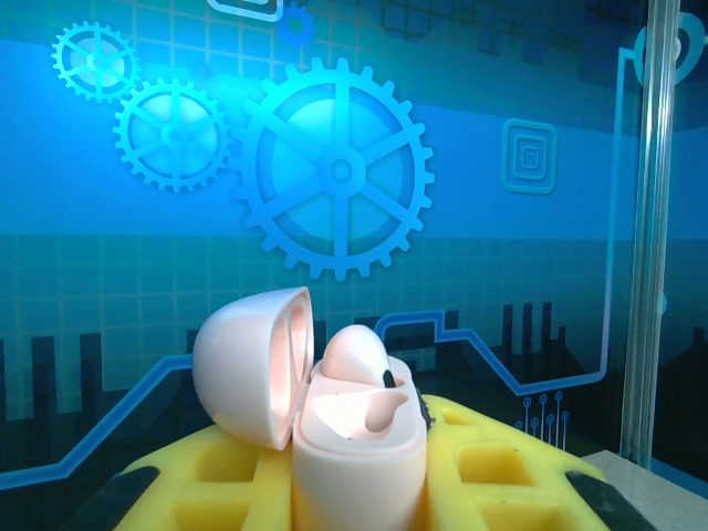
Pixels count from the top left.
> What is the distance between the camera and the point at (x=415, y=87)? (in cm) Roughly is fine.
Around 61 cm.
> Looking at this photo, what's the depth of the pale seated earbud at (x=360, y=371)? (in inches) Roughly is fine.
Around 3 in.
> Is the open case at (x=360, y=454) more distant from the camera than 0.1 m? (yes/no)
No.
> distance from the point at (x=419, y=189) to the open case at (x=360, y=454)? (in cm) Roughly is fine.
Around 59 cm.
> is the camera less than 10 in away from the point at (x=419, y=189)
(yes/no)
No.
